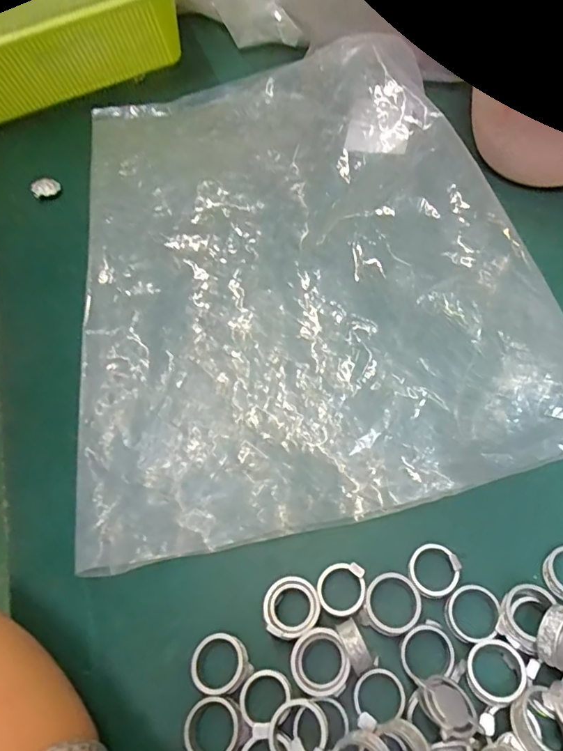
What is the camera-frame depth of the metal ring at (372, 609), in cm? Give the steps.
Edges: (392, 571), (392, 636)
Real span across the line of sight ≈ 3.2 cm
Span in pixels = 636 − 571 = 65 px
Focal length ≈ 520 px
Distance from the camera = focal length × real span ÷ span in pixels = 520 × 3.2 ÷ 65 = 25.6 cm
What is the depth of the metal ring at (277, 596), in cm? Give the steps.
Edges: (290, 576), (290, 640)
Real span across the line of sight ≈ 3.2 cm
Span in pixels = 640 − 576 = 64 px
Distance from the camera = focal length × real span ÷ span in pixels = 520 × 3.2 ÷ 64 = 26.0 cm
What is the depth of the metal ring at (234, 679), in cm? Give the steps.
Edges: (221, 632), (221, 695)
Real span across the line of sight ≈ 3.0 cm
Span in pixels = 695 − 632 = 63 px
Distance from the camera = focal length × real span ÷ span in pixels = 520 × 3.0 ÷ 63 = 24.8 cm
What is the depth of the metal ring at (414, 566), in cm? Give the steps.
Edges: (434, 543), (434, 599)
Real span across the line of sight ≈ 2.9 cm
Span in pixels = 599 − 543 = 56 px
Distance from the camera = focal length × real span ÷ span in pixels = 520 × 2.9 ÷ 56 = 26.9 cm
